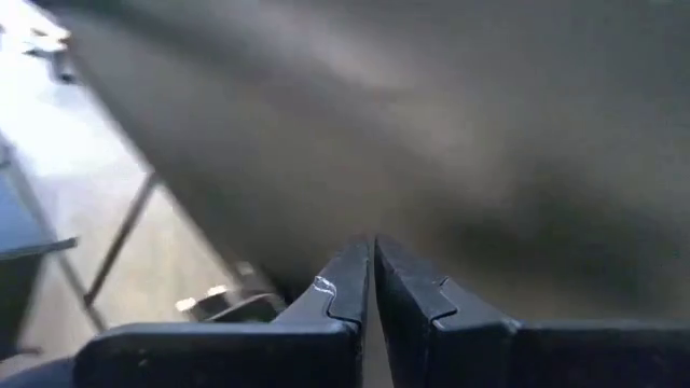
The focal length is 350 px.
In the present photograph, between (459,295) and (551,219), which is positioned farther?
(551,219)

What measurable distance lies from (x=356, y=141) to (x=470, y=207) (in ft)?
0.203

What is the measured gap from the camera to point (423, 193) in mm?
157

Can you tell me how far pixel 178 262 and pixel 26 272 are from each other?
1191 mm

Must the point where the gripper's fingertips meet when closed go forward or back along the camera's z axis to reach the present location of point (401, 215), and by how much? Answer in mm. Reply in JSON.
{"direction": "forward", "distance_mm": 53}

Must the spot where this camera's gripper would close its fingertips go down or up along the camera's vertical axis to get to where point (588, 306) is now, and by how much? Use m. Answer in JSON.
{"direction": "down", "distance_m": 0.024}

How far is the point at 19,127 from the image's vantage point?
2.194 meters

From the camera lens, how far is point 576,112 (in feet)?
0.425

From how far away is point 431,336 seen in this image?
0.190 feet

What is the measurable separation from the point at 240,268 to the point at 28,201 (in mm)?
2643

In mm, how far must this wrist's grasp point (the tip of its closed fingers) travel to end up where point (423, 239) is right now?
55

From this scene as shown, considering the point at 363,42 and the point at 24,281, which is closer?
the point at 363,42

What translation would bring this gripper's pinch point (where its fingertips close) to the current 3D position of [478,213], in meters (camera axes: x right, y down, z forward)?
(0.046, -0.009, 0.037)

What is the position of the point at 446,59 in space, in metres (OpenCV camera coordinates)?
(0.045, -0.057, 0.152)

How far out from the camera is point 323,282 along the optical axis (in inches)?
2.85

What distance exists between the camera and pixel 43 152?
6.738ft

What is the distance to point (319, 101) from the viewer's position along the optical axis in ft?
0.598

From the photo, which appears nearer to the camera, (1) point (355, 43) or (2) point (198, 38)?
(1) point (355, 43)

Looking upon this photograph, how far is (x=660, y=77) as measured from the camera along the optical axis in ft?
0.388

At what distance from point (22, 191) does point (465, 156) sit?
111.35 inches

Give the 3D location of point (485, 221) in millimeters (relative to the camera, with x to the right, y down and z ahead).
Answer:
(59, 12, 145)

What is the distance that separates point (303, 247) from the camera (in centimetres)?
18.9

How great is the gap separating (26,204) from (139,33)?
2.552 m

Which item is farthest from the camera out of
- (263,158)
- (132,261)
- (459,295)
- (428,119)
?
(132,261)

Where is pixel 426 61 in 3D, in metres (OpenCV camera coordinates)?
(0.037, -0.058, 0.156)

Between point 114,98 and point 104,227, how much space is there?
182.3cm

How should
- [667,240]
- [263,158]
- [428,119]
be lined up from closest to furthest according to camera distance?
[667,240], [428,119], [263,158]
